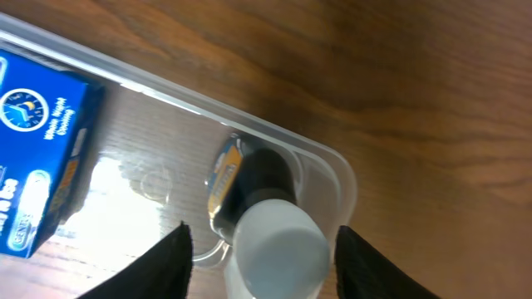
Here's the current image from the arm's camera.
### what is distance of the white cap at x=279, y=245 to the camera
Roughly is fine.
8 cm

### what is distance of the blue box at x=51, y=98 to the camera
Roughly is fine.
13 cm

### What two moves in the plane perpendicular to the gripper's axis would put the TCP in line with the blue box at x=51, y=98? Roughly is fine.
11 cm left, then 4 cm up

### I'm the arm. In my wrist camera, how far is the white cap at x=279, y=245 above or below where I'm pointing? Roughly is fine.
1 cm up

